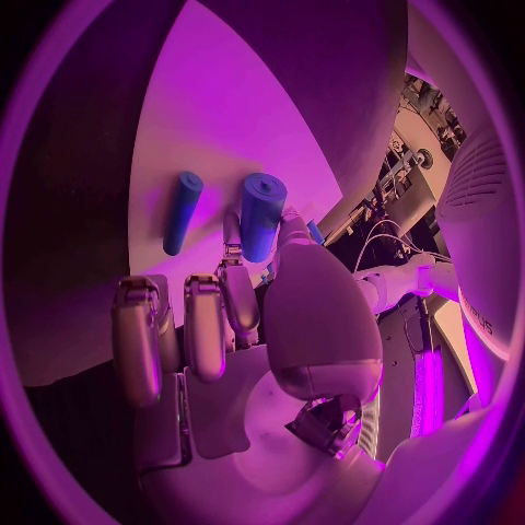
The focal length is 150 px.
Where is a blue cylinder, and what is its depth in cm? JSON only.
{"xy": [190, 186], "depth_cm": 6.8}
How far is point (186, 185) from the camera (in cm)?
6.6
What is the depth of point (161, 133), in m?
0.050
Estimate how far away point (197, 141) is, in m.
0.064
